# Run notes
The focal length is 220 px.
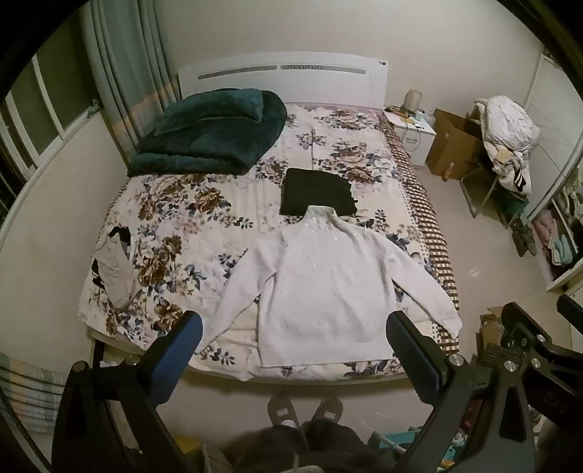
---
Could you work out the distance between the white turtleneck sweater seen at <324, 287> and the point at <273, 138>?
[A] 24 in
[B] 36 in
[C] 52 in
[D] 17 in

[B] 36 in

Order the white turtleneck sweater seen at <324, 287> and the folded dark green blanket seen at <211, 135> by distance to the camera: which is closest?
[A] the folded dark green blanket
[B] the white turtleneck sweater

[B] the white turtleneck sweater

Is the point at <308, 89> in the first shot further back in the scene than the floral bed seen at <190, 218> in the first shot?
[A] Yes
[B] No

[A] Yes

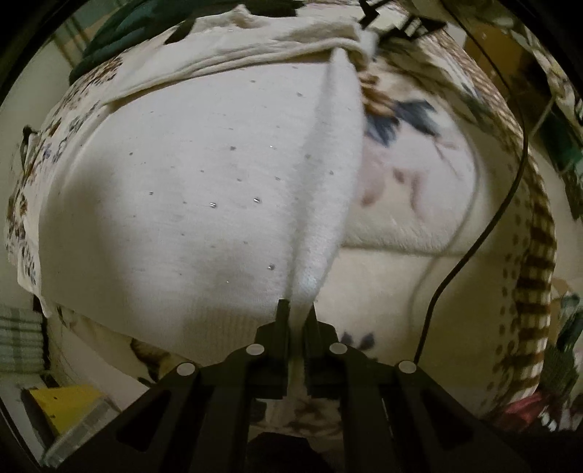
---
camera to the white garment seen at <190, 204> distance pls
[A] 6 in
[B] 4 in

[A] 6 in

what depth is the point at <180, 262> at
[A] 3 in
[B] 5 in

[B] 5 in

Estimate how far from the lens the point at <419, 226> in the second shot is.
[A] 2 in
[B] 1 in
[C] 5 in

[C] 5 in

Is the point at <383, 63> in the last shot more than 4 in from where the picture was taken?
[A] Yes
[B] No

[A] Yes

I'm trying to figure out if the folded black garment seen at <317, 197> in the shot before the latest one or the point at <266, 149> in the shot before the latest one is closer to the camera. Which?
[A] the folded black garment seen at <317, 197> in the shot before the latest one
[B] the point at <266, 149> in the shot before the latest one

[A] the folded black garment seen at <317, 197> in the shot before the latest one

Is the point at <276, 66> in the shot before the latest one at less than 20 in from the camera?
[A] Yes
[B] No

[B] No

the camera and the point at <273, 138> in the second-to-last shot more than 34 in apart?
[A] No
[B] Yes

[B] Yes

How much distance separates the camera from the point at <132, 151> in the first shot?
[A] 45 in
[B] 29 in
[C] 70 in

[A] 45 in

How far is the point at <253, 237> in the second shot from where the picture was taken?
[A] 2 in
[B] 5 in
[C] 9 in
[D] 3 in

[B] 5 in

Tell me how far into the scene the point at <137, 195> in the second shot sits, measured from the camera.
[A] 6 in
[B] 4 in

[A] 6 in

